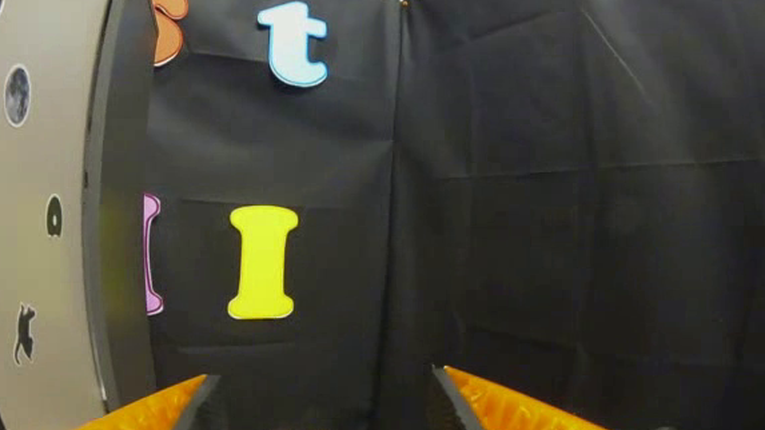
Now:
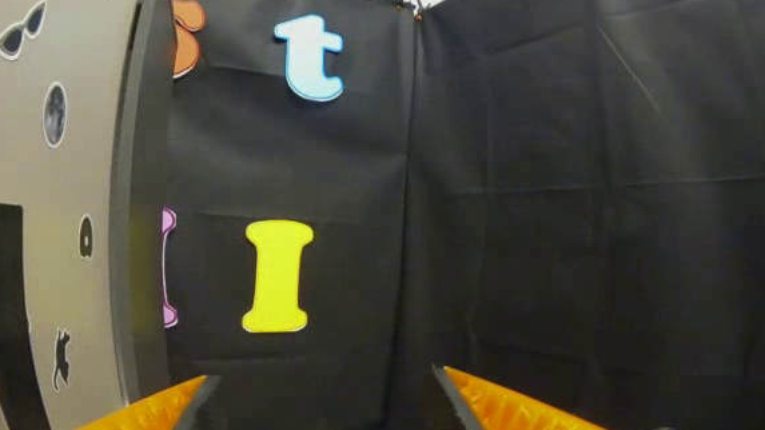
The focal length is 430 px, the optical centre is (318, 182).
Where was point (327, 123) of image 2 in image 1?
[312, 109]
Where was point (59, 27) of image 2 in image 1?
[20, 12]
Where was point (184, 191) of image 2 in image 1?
[167, 177]
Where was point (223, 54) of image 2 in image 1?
[205, 41]
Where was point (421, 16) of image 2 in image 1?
[407, 2]
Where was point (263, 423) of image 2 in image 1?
[250, 412]
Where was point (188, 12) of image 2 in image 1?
[171, 1]
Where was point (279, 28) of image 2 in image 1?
[262, 15]
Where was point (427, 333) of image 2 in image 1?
[415, 320]
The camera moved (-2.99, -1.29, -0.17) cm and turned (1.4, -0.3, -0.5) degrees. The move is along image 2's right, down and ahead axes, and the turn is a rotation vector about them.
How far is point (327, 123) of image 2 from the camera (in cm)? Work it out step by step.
In image 1: (312, 109)
Lens distortion: too large to triangulate
Estimated depth ~ 99.9 cm
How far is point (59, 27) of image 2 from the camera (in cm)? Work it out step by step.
In image 1: (20, 12)
Lens distortion: too large to triangulate
Estimated depth ~ 21.1 cm
